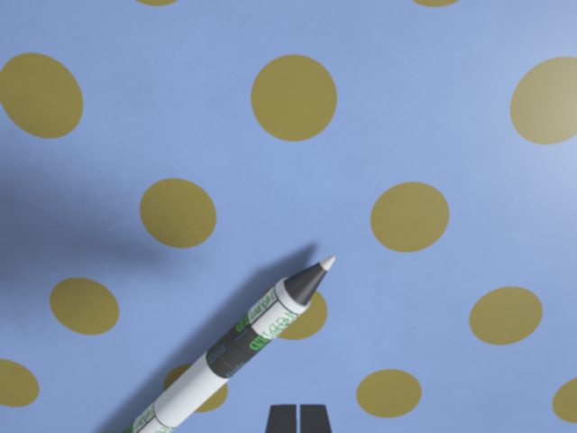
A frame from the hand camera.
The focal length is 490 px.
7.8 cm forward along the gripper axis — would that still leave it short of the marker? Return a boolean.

False

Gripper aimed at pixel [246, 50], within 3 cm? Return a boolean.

False

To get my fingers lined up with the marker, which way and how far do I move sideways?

Probably 2.0 cm to the left.

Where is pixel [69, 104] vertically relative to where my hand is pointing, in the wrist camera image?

Move 5.9 cm up.

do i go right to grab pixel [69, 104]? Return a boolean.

False

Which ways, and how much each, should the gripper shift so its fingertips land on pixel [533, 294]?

That's 7.3 cm to the right, 0.1 cm up and 4.5 cm forward.

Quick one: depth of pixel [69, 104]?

It's roughly 13.2 cm from the lens.

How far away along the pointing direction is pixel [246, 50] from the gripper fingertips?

About 4.9 cm, forward only.

